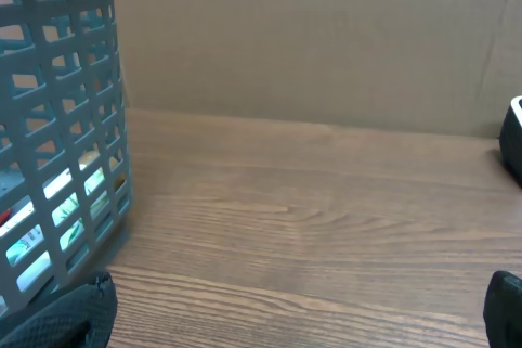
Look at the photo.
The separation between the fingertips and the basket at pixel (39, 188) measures 0.20m.
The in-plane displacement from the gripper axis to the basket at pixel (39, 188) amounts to 0.16m left and 0.03m down.
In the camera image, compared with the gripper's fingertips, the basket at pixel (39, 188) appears higher.
